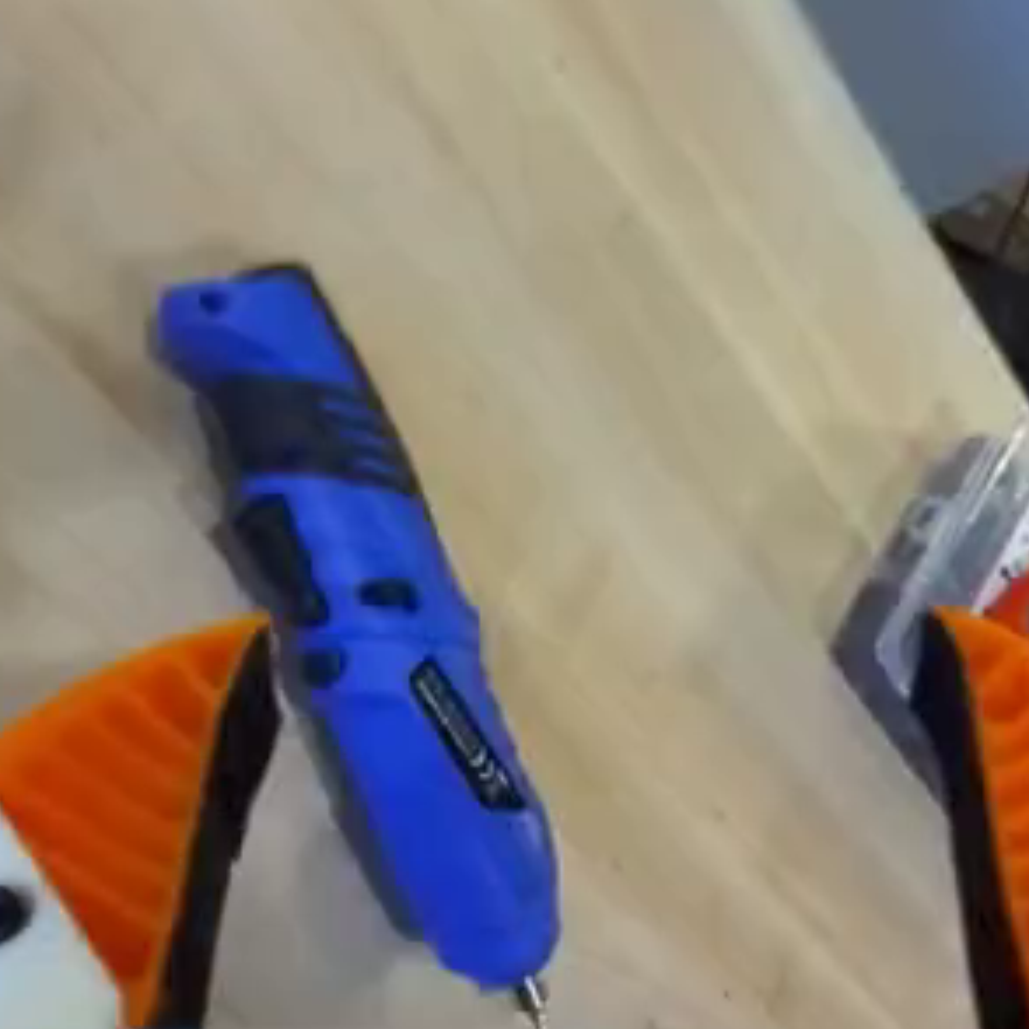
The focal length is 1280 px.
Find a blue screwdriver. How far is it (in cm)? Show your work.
Pixel: (362, 691)
Endpoints: (232, 279), (515, 987)
Span in the image = √((515 − 232)² + (987 − 279)²) = 762 px
Physical span ≈ 20.2 cm
Distance = focal length × physical span ÷ span in the image = 1280 × 20.2 ÷ 762 = 33.9 cm
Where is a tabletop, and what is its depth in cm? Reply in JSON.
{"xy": [635, 351], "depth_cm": 43.5}
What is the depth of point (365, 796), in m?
0.34
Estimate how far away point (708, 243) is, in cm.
46.1
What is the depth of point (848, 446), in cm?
50.2
